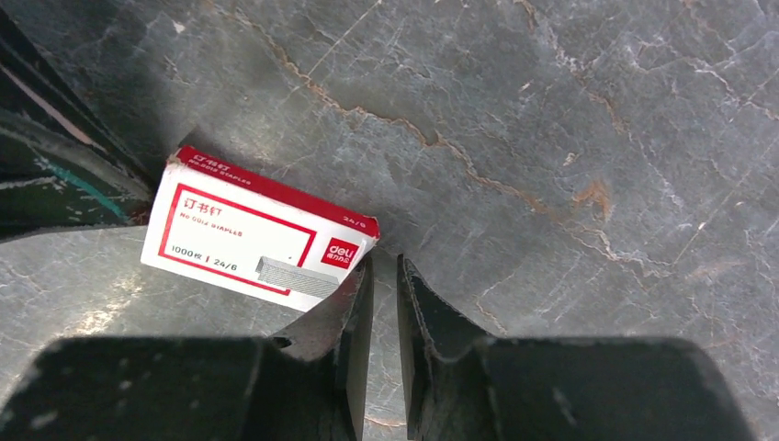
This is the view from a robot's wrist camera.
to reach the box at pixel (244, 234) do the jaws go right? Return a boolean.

false

